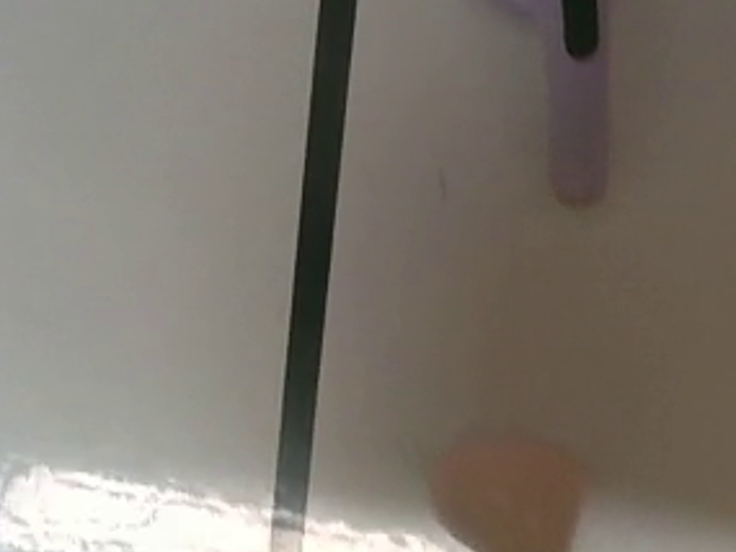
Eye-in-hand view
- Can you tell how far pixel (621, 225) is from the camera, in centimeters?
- 10.6 centimeters
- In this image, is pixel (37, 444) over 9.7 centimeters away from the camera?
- Yep
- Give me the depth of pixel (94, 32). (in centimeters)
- 11.3 centimeters
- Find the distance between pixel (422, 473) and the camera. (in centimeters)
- 11.6 centimeters
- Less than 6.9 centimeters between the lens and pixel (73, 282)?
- Nope
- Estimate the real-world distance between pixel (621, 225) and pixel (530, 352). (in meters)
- 0.017 meters
